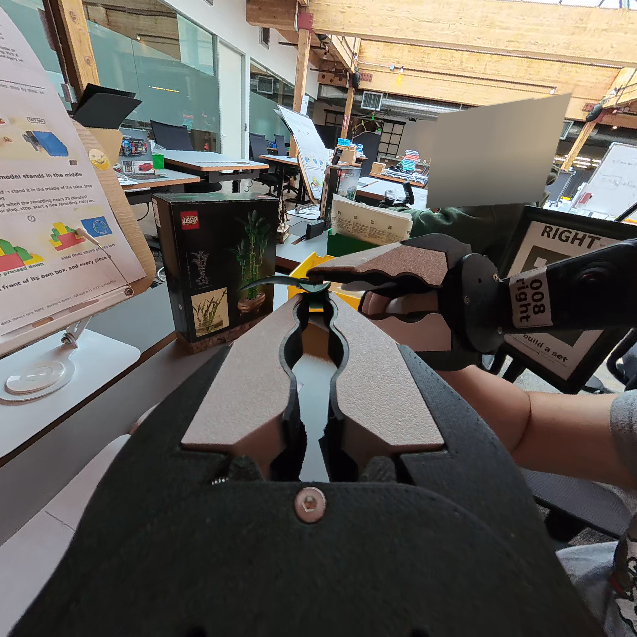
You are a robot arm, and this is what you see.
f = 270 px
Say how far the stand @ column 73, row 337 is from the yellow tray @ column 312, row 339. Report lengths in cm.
Estimated: 41.9 cm.

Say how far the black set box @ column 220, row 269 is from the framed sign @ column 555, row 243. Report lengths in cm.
Estimated: 62.8 cm.

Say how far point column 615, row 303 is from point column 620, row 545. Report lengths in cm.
Estimated: 31.7 cm.

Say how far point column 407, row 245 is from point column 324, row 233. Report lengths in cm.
Estimated: 111.4 cm.

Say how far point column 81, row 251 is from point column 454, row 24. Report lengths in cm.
Estimated: 680.7 cm.

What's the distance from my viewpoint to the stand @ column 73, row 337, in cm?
The stand @ column 73, row 337 sits about 44.5 cm away.

